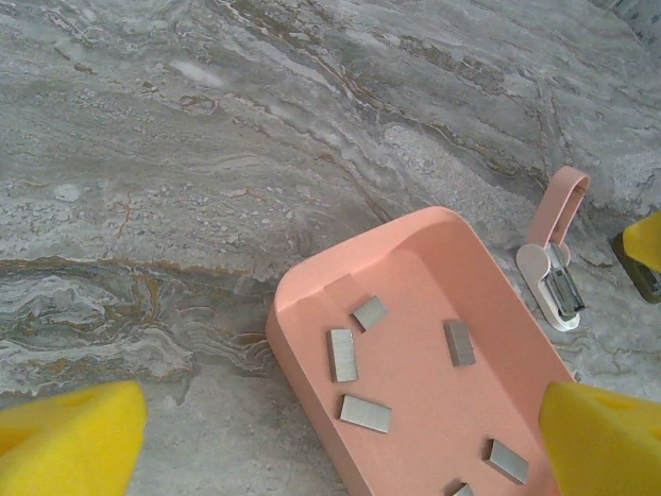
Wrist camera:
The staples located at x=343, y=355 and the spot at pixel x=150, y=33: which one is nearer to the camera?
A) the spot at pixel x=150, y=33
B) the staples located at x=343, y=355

B

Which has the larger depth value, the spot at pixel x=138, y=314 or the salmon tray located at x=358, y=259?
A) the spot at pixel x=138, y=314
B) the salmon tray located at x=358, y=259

B

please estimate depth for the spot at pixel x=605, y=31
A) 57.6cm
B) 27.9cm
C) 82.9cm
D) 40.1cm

A

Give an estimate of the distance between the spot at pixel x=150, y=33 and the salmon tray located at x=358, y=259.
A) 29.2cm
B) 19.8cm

B

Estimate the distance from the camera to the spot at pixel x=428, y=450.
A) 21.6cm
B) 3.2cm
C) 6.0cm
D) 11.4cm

A

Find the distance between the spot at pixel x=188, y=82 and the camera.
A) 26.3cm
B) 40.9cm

A

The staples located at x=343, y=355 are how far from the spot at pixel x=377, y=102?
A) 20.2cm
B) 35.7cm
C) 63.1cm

A

